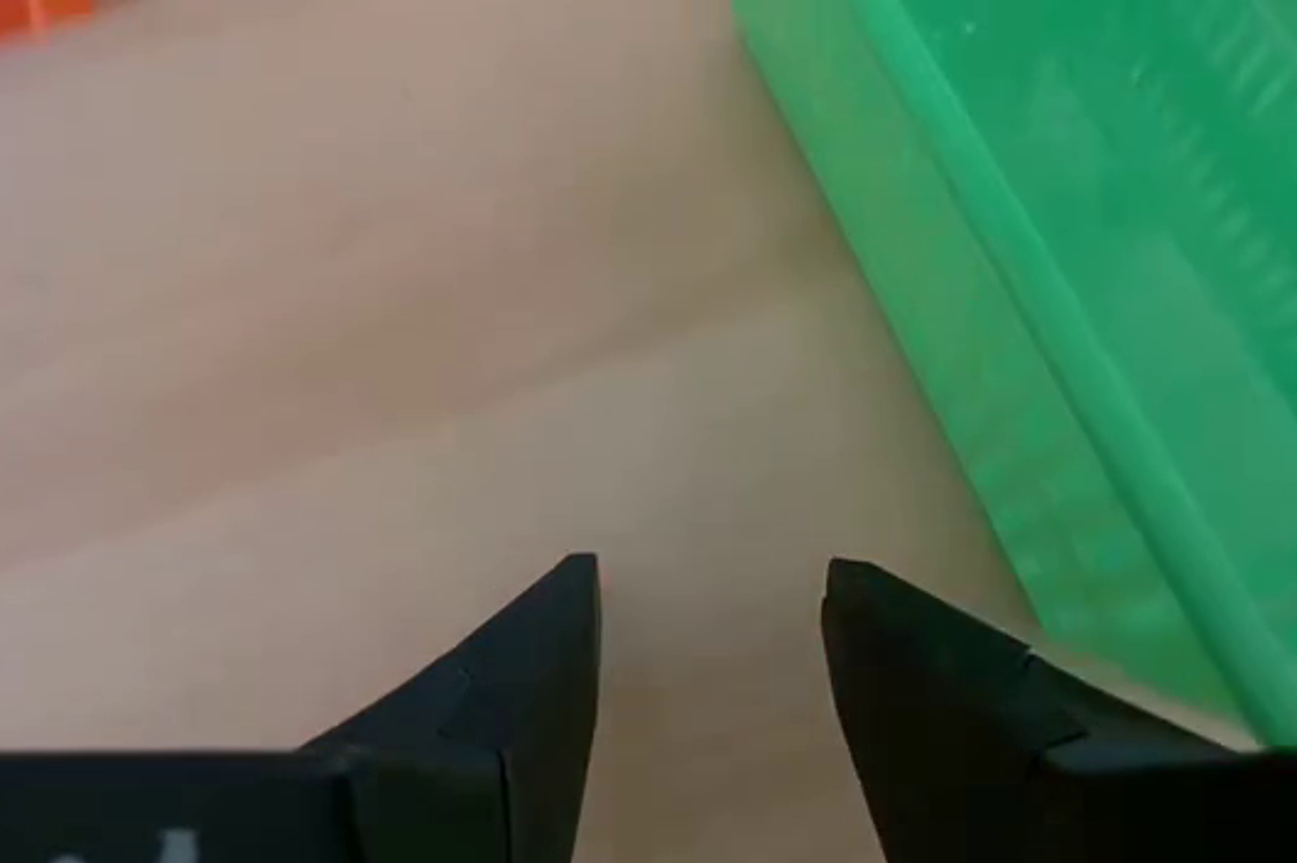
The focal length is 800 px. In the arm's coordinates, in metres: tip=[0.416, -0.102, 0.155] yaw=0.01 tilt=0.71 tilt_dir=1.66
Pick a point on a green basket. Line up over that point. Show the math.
Green basket: at (1143, 319)
Going straight down, the gripper lands at: (719, 599)
Gap right in the image ≈ 0.073 m
Gap up in the image ≈ 0.045 m
Image right, in the arm's axes = (cos(yaw), sin(yaw)) = (cos(0.01), sin(0.01)) = (1.000, 0.010)
Image up, in the arm's axes = (-sin(yaw), cos(yaw)) = (-0.010, 1.000)
Move = gap right * image right + gap up * image up = 0.073 * (1.000, 0.010) + 0.045 * (-0.010, 1.000) = (0.073, 0.046) m
Goal = tip + move = (0.416, -0.102) + (0.073, 0.046) = (0.489, -0.056) m
Distance to move = sqrt(0.073^2 + 0.046^2) = 0.086 m
Lined up before moving (within 0.02 m)? 0.086 >= 0.02, so no
